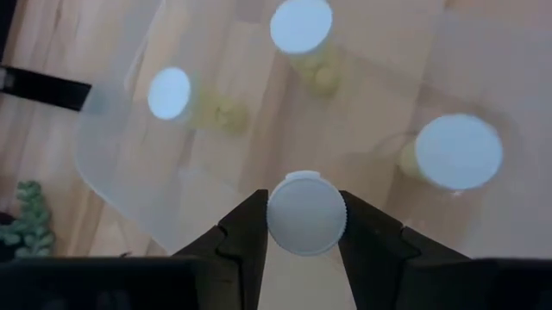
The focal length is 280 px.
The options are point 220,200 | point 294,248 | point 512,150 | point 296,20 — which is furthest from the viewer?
point 220,200

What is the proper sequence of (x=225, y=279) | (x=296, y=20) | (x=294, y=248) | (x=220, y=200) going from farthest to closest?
(x=220, y=200) > (x=296, y=20) > (x=294, y=248) > (x=225, y=279)

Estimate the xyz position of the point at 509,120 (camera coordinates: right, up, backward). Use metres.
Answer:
(0.125, 0.020, -0.150)

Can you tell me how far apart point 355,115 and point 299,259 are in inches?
3.84

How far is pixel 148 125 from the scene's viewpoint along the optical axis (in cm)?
21.9

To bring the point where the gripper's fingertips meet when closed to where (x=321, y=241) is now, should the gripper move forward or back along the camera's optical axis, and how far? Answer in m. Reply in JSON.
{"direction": "back", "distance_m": 0.023}

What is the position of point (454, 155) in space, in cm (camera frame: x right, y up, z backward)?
(6.2, 0.1, -9.7)

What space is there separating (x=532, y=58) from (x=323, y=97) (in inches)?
4.43

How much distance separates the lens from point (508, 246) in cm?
14.6

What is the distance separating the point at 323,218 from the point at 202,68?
16.5cm

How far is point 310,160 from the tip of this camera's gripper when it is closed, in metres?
0.07

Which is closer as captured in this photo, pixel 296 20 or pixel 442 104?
pixel 296 20

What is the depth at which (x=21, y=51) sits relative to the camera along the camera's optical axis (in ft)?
0.89

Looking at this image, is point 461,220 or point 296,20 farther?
point 461,220

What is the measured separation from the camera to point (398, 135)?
6.51 inches

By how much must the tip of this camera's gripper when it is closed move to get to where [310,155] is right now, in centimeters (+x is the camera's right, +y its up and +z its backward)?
(1.1, 2.1, -7.1)

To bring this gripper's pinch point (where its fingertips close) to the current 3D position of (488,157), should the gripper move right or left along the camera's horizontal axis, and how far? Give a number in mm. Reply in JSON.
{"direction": "right", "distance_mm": 62}

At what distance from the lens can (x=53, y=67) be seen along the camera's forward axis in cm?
25.6

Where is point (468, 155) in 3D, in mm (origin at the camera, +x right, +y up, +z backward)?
(66, 1, -96)

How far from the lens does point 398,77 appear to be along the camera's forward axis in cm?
16.8

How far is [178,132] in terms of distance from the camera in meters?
0.21

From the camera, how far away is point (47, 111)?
0.26 meters

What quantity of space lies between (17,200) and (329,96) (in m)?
0.29

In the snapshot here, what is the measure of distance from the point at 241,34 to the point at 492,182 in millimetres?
183

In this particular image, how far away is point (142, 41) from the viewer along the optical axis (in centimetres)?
22.7

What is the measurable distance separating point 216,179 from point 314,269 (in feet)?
0.29
